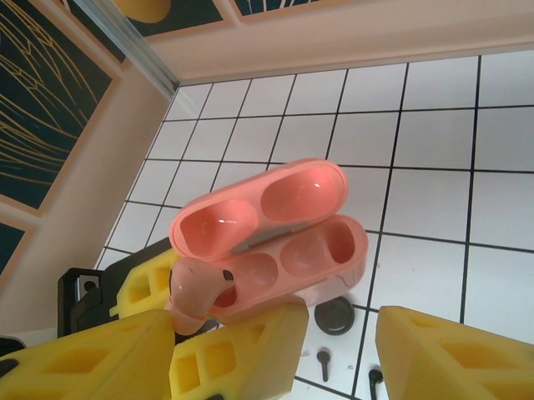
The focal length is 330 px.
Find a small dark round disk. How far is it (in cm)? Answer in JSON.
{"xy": [335, 316], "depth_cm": 39.7}
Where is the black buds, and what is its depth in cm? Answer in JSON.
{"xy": [324, 360], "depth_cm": 39.2}
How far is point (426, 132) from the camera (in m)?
0.470
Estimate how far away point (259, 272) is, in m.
0.106
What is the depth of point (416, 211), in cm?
42.9
